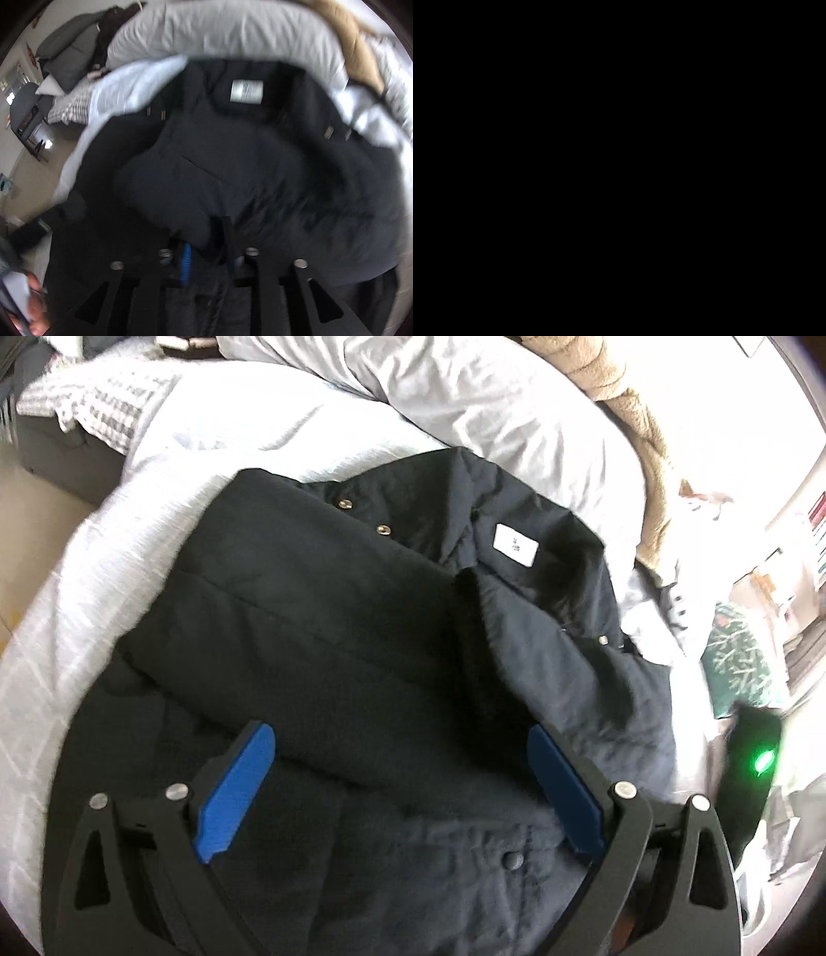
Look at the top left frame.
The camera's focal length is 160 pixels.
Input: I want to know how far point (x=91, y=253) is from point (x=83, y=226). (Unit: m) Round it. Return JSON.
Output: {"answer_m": 0.05}
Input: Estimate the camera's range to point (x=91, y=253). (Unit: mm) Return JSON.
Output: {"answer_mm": 157}
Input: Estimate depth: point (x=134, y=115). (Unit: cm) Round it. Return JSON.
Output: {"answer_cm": 25}
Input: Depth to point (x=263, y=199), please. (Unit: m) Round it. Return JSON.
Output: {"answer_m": 0.14}
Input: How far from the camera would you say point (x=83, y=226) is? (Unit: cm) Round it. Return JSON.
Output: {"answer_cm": 18}
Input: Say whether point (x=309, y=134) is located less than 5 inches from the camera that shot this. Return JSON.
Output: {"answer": false}
